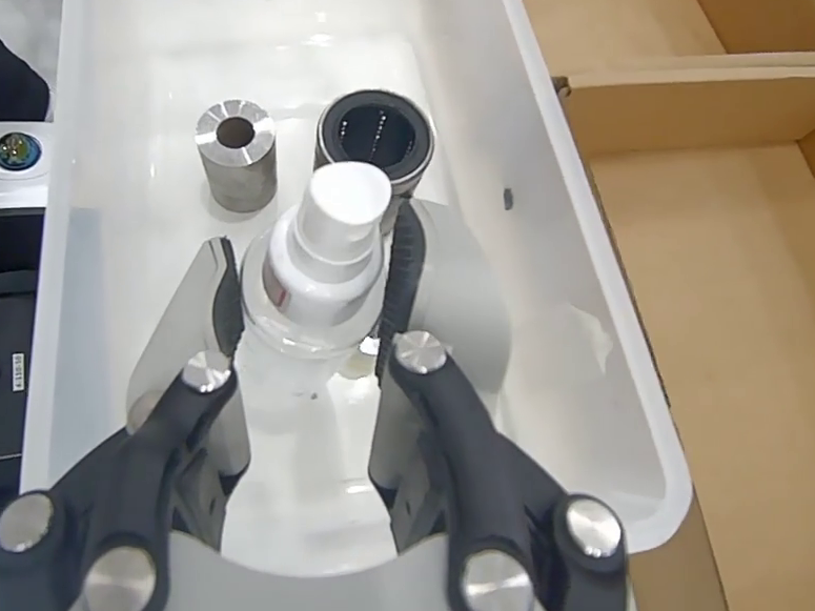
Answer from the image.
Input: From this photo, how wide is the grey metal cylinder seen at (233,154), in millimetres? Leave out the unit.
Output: 35
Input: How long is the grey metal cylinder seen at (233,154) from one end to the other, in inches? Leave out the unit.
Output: 2.3
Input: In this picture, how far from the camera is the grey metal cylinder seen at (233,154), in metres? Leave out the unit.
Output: 0.236
